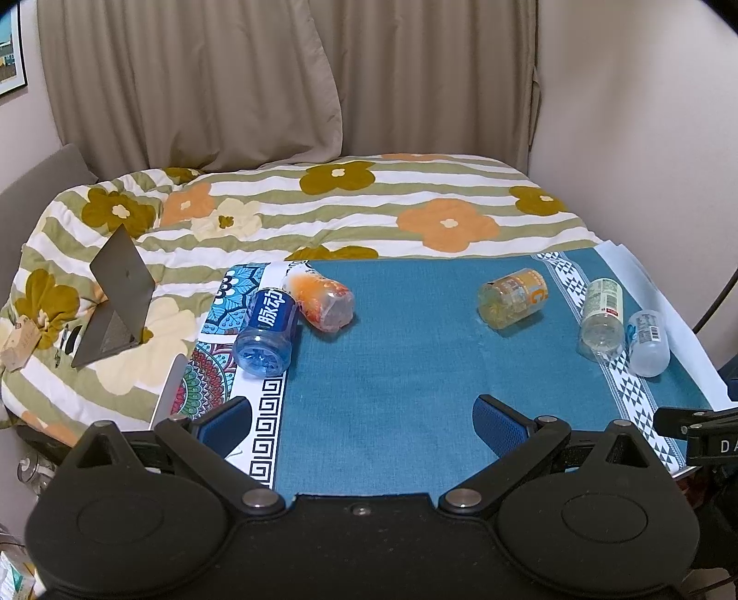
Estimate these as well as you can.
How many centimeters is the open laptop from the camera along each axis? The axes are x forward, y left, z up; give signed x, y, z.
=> 59.5, 51.7, 4.2
